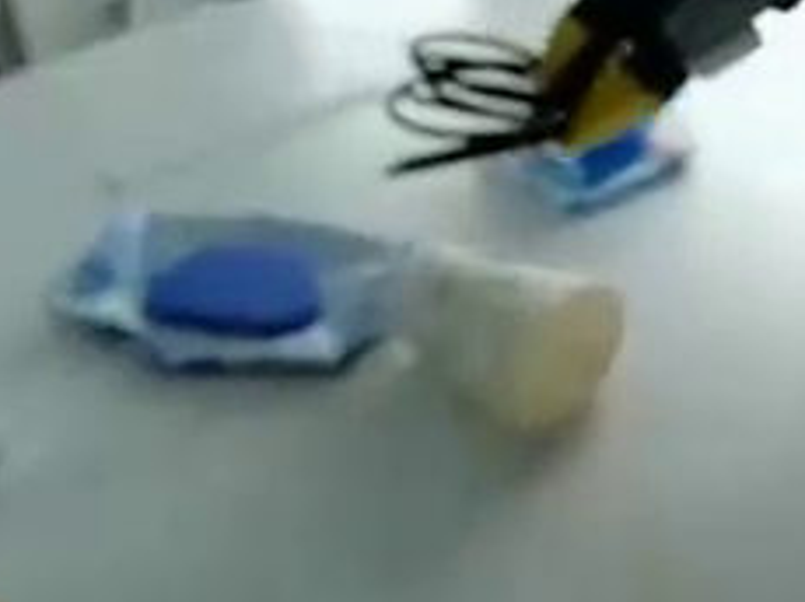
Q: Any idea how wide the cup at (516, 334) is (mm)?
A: Approximately 65mm.
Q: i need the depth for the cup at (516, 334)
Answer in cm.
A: Approximately 28.0cm.
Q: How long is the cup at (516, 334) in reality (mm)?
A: Approximately 93mm.
